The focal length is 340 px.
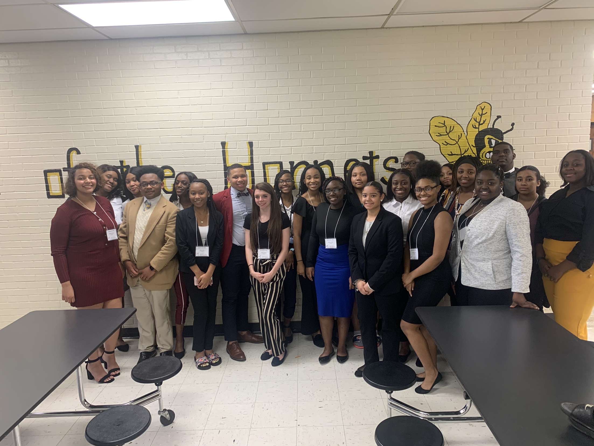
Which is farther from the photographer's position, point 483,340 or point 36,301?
point 36,301

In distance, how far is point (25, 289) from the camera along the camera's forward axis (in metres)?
3.81

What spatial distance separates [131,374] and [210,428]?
0.66m

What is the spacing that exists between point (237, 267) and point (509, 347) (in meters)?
2.23

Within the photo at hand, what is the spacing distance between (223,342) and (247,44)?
305 cm

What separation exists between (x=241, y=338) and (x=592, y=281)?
2.99 m

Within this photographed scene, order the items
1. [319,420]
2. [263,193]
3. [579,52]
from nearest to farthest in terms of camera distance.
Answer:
[319,420] < [263,193] < [579,52]

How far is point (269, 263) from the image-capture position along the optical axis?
3000mm

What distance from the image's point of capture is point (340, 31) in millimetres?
3443

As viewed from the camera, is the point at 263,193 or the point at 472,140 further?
the point at 472,140

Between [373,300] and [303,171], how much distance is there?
1.43 metres

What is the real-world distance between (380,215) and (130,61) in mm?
2969

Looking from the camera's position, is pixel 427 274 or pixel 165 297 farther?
pixel 165 297

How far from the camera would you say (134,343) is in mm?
3672

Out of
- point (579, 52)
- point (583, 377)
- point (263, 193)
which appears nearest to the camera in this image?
point (583, 377)

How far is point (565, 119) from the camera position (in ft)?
11.4

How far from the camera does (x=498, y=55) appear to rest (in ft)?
11.3

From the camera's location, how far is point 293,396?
2641 millimetres

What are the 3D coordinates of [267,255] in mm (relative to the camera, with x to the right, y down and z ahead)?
(-253, 281, 2980)

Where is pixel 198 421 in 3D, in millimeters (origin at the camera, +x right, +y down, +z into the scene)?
(-688, 1385, 2398)

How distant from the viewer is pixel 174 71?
352cm

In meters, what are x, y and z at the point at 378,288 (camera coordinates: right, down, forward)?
(0.62, 0.49, 2.61)

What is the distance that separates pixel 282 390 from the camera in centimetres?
272
